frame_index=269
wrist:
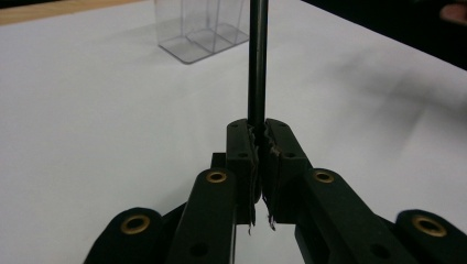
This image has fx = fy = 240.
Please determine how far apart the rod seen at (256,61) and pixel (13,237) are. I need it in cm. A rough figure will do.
17
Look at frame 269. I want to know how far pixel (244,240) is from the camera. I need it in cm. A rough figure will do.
15
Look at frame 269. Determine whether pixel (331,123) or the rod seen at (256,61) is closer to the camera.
rod seen at (256,61)
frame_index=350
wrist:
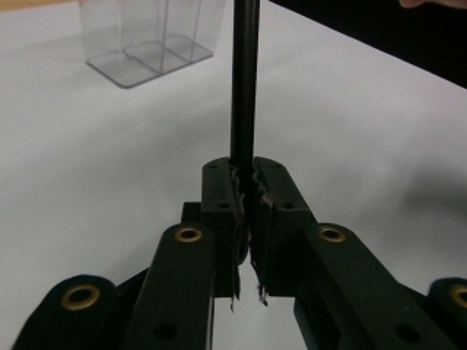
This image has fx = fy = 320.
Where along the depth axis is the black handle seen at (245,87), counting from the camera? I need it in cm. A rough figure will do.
9
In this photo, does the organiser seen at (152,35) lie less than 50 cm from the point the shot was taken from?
Yes
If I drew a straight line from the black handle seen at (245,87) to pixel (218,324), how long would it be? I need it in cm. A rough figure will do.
12
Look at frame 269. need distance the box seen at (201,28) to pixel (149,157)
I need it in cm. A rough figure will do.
16
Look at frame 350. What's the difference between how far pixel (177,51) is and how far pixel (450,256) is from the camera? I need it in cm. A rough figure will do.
7
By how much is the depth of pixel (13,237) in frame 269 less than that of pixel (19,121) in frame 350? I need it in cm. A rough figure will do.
8
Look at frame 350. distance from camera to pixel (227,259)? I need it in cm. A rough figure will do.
8
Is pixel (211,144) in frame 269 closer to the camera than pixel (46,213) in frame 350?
No
